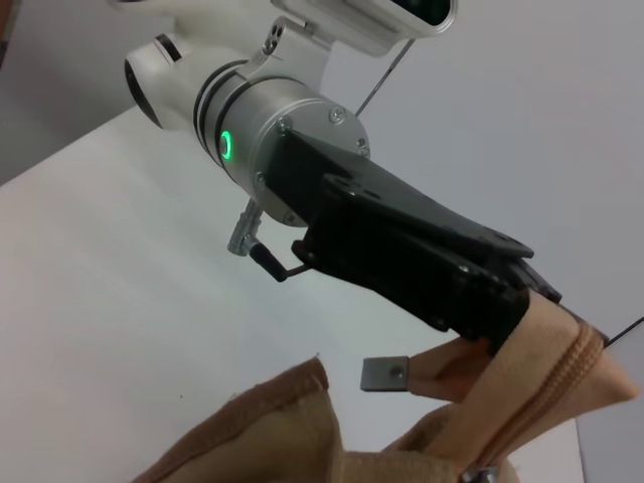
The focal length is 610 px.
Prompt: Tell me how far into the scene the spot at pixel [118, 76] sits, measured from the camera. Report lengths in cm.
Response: 70.7

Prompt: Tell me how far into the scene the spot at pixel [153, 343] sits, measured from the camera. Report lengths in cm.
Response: 43.5

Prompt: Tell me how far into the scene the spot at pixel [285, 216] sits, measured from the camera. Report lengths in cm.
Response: 26.5

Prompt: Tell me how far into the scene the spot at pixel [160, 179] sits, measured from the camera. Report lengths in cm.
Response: 56.5

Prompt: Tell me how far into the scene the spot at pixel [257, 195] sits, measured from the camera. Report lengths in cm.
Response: 25.8

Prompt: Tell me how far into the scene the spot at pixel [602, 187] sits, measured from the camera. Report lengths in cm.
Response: 62.0

